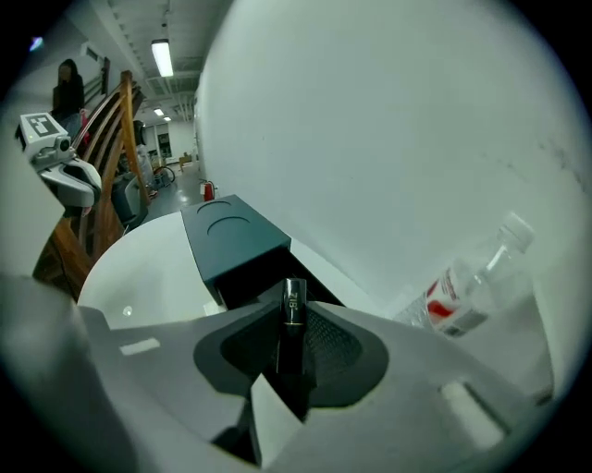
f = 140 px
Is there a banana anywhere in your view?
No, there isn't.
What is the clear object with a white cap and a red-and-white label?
It is a plastic bottle.
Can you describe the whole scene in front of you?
Your gripper is holding a small black cylindrical object in front of a dark box on a round white table, with a clear plastic bottle to the right. A plain pale wall fills much of the view. On the left, white robotic equipment and a wooden slatted structure stand near a long corridor with ceiling lights, and a person in dark clothing is in the background.
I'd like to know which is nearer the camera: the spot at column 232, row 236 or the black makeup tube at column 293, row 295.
The black makeup tube is closer.
